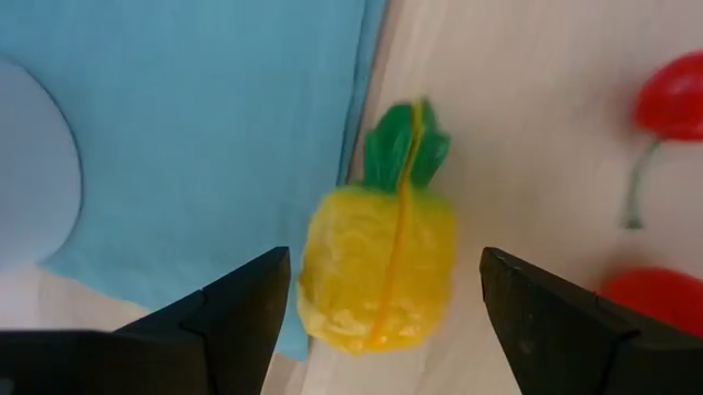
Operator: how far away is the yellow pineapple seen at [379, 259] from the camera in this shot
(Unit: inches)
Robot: The yellow pineapple seen at [379, 259] sits about 3.7 inches away.
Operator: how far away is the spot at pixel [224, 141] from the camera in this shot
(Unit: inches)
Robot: The spot at pixel [224, 141] sits about 5.4 inches away.
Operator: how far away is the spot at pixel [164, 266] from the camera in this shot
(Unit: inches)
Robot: The spot at pixel [164, 266] sits about 6.1 inches away.
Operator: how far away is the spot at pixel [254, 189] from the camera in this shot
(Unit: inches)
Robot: The spot at pixel [254, 189] sits about 5.5 inches away.
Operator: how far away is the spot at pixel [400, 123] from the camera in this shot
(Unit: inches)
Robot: The spot at pixel [400, 123] sits about 4.4 inches away.
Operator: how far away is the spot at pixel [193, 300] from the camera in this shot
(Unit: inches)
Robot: The spot at pixel [193, 300] sits about 2.8 inches away.
